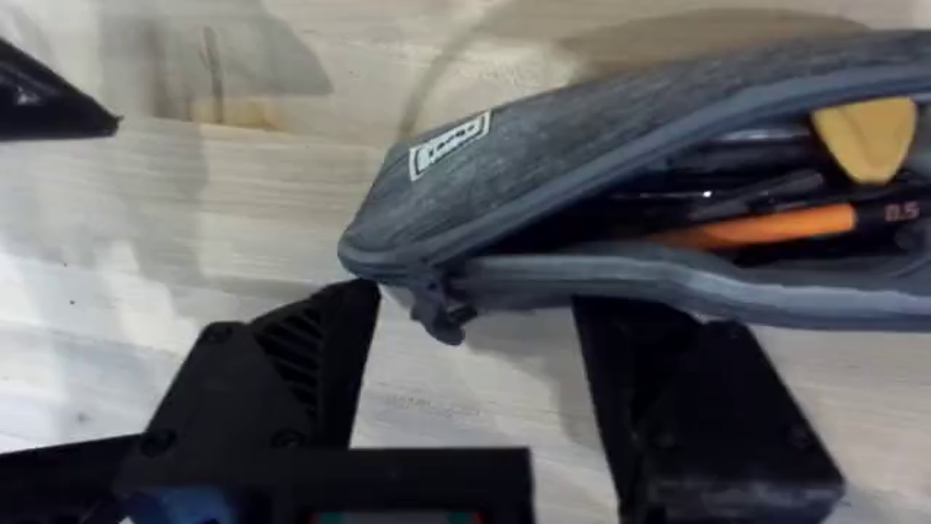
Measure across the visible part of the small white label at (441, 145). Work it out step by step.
Physical span ≈ 4.0 cm
Endpoints: (408, 167), (489, 115)
Apparent span = √((489 − 408)² + (167 − 115)²) = 96 px
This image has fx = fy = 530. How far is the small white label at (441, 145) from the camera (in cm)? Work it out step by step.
Distance from the camera = focal length × physical span / apparent span = 530 × 4.0 / 96 = 22.1 cm
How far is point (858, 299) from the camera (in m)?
0.182
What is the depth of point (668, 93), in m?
0.173
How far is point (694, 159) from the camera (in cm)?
21.1
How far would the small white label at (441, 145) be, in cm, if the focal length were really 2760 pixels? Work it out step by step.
Distance from the camera = focal length × physical span / apparent span = 2760 × 4.0 / 96 = 115.0 cm
